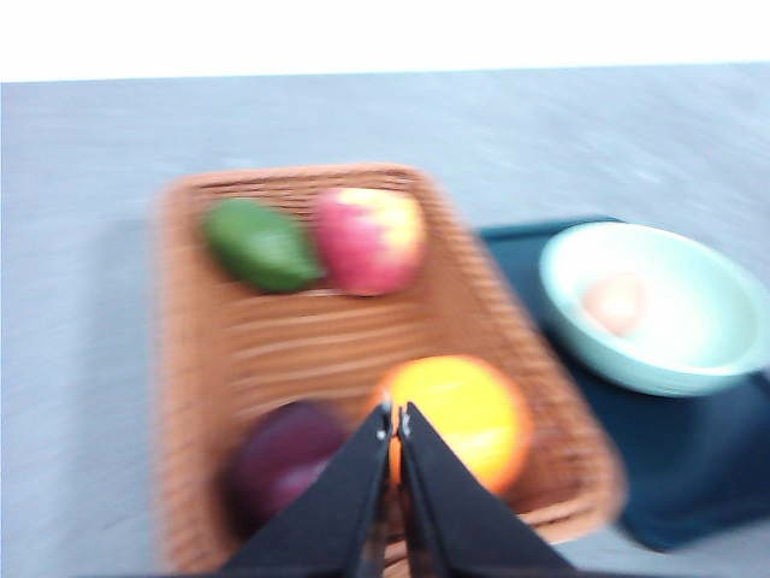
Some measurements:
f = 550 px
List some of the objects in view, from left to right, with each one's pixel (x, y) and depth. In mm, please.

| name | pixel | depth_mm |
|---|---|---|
| brown tray | [234, 354] | 339 |
| red yellow apple | [369, 242] | 346 |
| orange fruit | [477, 410] | 259 |
| brown egg | [617, 301] | 392 |
| dark blue tray | [697, 467] | 328 |
| light green bowl | [704, 325] | 383 |

